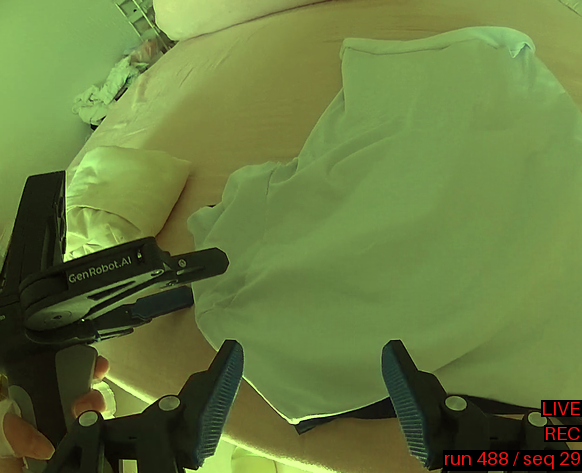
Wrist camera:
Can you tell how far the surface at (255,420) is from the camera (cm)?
I'd say 17.3 cm.
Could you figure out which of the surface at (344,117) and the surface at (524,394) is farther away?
The surface at (344,117) is further.
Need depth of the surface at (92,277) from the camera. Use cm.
Depth: 12.3 cm.
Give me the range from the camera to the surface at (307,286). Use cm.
I'd say 18.8 cm.
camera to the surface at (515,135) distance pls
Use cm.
It's roughly 17.6 cm from the lens.
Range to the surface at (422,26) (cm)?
39.7 cm.
